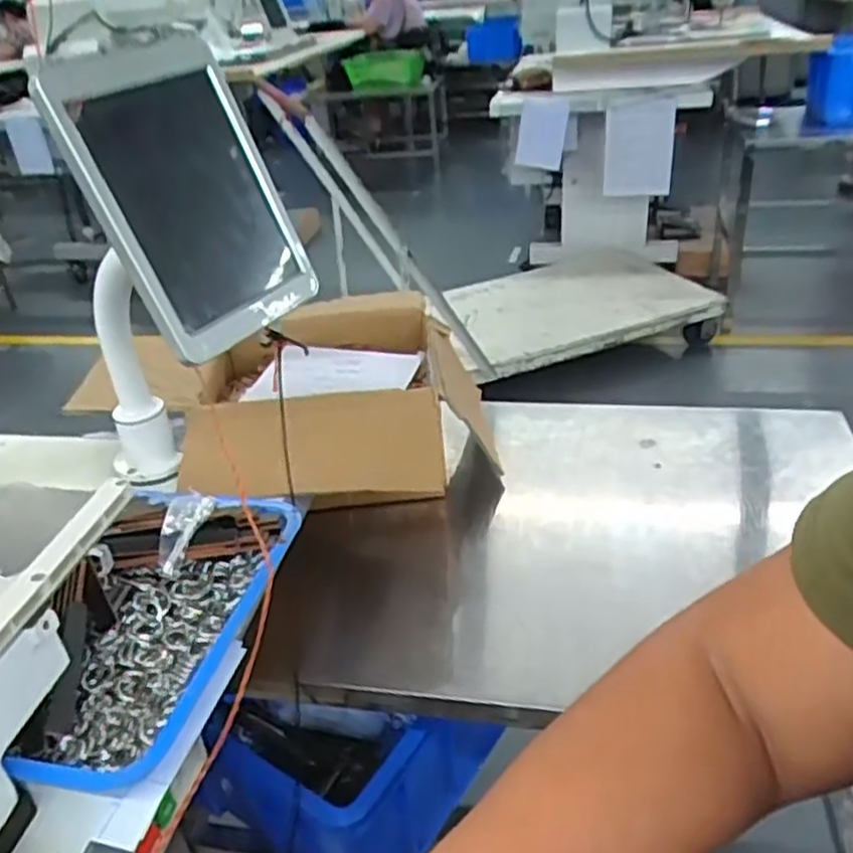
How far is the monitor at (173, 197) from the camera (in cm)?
56.9
